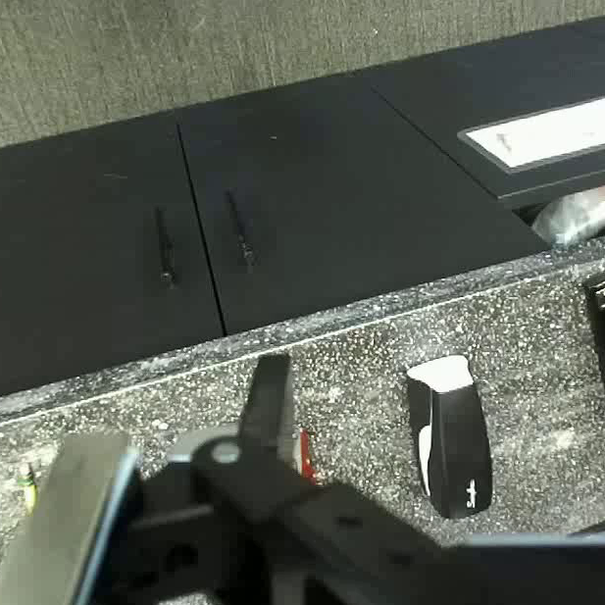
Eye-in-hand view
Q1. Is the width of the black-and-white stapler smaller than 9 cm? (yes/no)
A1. Yes

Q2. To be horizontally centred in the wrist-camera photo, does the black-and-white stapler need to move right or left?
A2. Left

